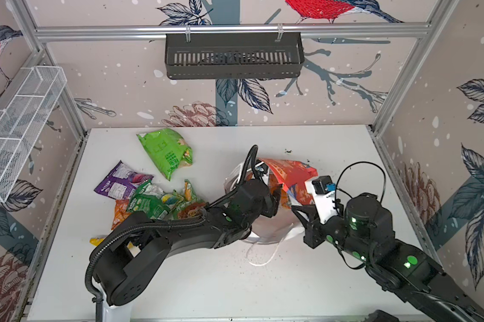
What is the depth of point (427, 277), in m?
0.49
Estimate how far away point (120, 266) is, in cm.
49.0
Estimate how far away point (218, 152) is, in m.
1.13
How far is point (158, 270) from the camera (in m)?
0.51
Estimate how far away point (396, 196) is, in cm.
103.7
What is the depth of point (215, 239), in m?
0.63
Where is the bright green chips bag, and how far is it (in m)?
(171, 151), 1.064 m
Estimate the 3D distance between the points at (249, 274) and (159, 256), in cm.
46.7
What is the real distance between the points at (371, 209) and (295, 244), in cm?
21.8
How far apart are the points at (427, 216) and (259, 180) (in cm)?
62.7
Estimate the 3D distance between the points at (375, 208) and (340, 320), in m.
0.44
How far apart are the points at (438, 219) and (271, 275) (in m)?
0.54
